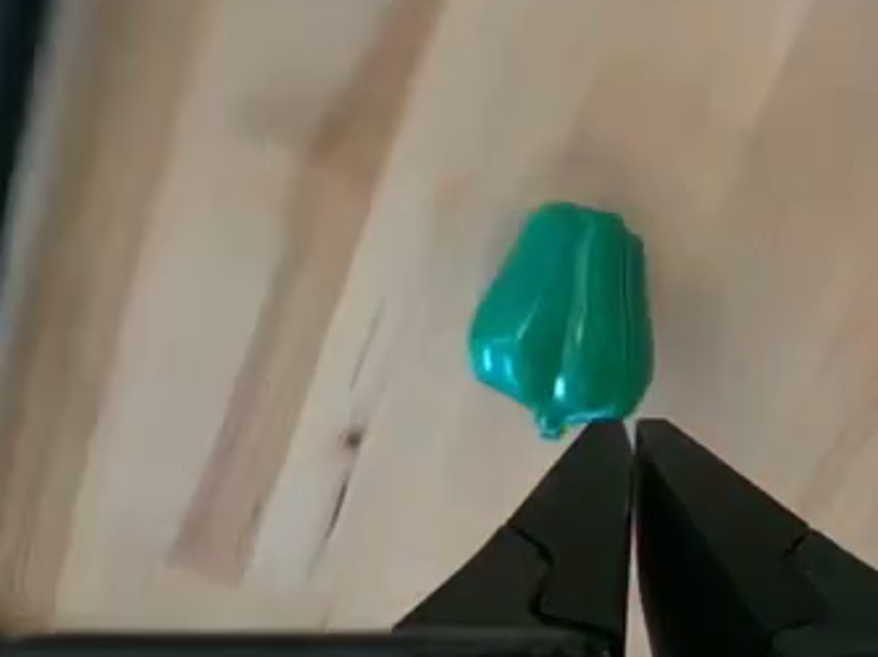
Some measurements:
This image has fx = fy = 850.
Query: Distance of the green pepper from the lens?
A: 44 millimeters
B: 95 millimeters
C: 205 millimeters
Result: C: 205 millimeters
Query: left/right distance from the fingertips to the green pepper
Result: 12 millimeters left
